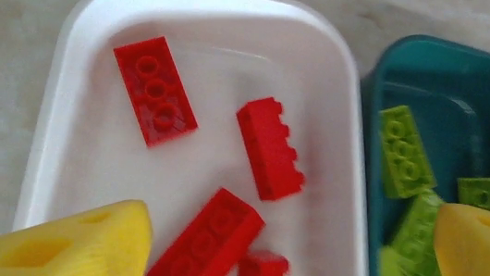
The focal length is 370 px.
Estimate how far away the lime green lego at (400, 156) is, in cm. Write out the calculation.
Real size ≈ 6.5 cm
Endpoints: (385, 110), (413, 195)
Size in pixels = sqrt((413 - 385)^2 + (195 - 110)^2) = 89 px
Depth = focal length * real size / size in pixels = 370 * 6.5 / 89 = 27.0 cm
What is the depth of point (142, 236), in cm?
9.0
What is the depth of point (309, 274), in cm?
23.4
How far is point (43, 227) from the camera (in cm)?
7.5
